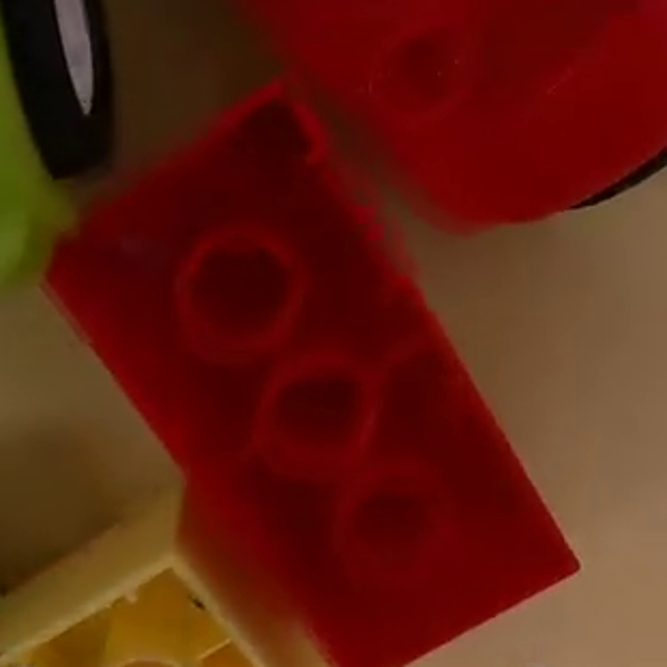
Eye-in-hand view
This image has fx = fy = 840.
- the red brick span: 7 centimetres.
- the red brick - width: 3 centimetres.
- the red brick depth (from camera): 10 centimetres.
